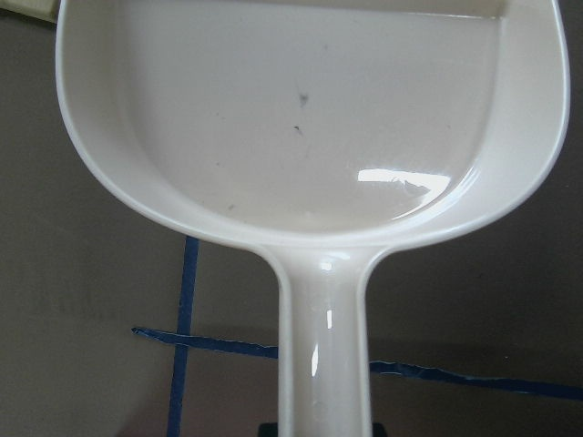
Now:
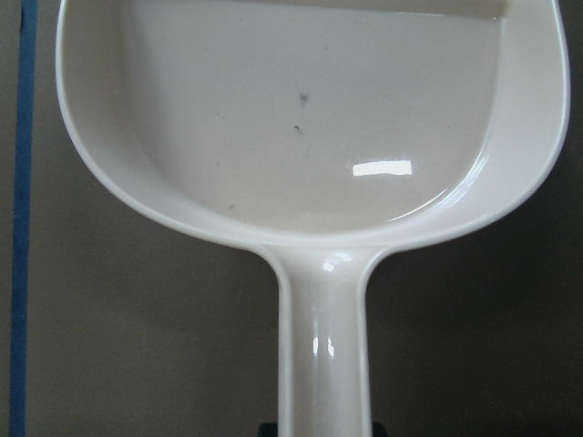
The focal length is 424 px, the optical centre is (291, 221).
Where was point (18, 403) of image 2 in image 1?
[191, 255]
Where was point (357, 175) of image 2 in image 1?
moved
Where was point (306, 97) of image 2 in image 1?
moved
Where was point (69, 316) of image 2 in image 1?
hidden
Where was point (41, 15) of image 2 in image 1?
out of view
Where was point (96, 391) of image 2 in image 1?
hidden
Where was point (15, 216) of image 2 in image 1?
hidden
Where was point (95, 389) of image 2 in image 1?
hidden
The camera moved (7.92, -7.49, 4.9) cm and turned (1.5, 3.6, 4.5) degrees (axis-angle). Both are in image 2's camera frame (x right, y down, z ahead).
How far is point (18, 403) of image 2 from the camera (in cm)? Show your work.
Match in image 1: (191, 255)
Lens distortion: small
Without the rotation = (191, 255) rotated by (-1.5, -3.6, -4.5) degrees = (166, 276)
Parallax in x = 166 - 18 = 148 px
Pixels from centre = 166 - 291 = -125 px
Depth = (focal length * move right - pixels from centre * move ahead) / parallax = (424 * 7.92 - (-125) * 4.9) / 148 = (3358.08 - (-612.5)) / 148 = 3970.58 / 148 = 26.8 cm
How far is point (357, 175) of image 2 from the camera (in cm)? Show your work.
Match in image 1: it moved, so can't triangulate
Estimated depth: about 21.3 cm
